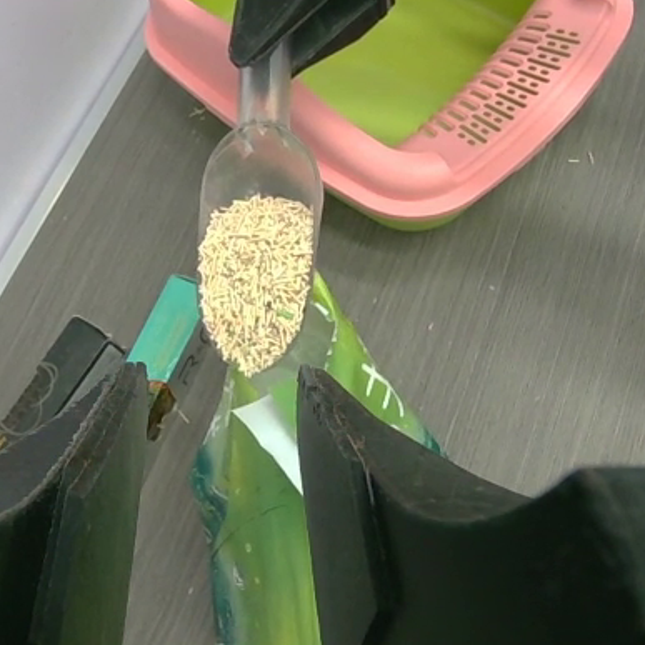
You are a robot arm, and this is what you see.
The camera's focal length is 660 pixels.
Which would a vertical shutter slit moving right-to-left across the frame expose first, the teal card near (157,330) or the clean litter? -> the clean litter
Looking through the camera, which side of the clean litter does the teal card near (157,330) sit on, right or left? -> left
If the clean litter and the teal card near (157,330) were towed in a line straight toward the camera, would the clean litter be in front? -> yes
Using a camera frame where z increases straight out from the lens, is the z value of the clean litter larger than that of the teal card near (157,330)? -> no
